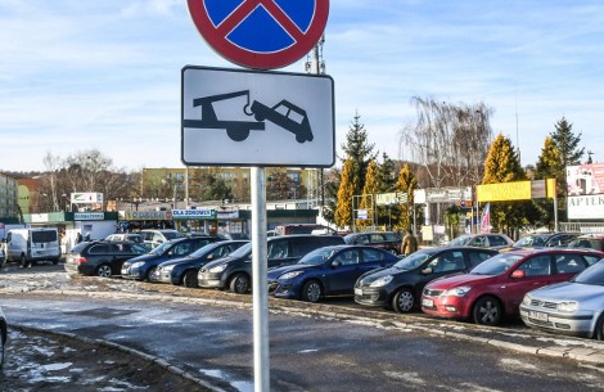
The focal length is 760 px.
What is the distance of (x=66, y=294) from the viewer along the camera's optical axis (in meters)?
23.1

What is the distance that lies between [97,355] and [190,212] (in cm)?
4953

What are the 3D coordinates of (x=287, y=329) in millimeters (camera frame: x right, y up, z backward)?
(-266, -2412, -13739)

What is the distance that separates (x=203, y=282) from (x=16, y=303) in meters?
5.23

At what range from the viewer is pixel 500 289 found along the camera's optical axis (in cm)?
1466

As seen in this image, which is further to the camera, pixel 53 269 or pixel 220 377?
pixel 53 269

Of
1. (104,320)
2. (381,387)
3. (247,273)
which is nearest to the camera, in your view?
(381,387)

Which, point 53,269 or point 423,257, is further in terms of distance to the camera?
point 53,269

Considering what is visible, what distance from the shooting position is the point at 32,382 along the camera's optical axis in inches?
421

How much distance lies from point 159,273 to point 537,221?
39128mm

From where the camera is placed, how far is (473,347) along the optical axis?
11.3 metres

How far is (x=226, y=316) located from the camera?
16191mm

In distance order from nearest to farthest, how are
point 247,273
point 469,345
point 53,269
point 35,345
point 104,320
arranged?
point 469,345, point 35,345, point 104,320, point 247,273, point 53,269

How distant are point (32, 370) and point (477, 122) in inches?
2268

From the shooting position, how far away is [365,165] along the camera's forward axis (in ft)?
218

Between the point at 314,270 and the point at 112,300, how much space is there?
597cm

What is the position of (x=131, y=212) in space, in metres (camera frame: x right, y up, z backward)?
(-15.06, -1.47, -67.06)

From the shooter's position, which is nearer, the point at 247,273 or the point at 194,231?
the point at 247,273

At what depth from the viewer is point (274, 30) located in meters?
3.43

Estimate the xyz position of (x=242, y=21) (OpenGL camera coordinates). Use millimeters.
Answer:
(-268, 783, -3366)

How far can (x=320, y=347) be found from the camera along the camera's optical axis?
11818 mm

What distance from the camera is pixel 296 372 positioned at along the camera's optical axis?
33.1 ft

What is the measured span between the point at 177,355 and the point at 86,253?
19.6 m
